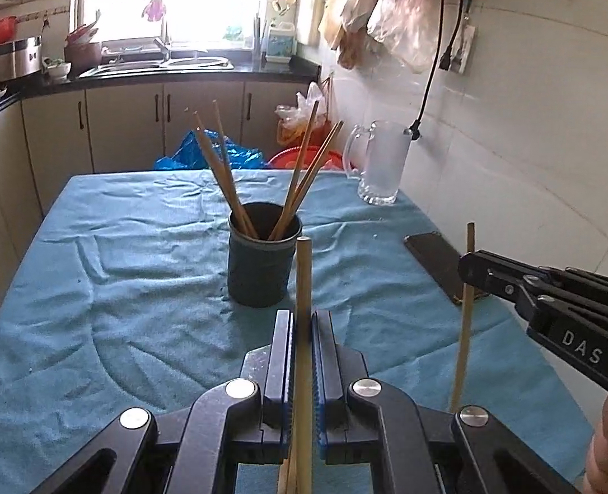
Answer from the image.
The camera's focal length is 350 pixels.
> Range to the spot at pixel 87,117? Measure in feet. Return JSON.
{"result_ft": 4.1}
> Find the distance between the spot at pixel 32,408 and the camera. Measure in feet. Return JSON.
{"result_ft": 0.7}
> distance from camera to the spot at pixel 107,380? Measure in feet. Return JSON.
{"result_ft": 0.9}
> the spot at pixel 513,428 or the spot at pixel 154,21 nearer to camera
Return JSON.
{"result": "spot at pixel 513,428"}
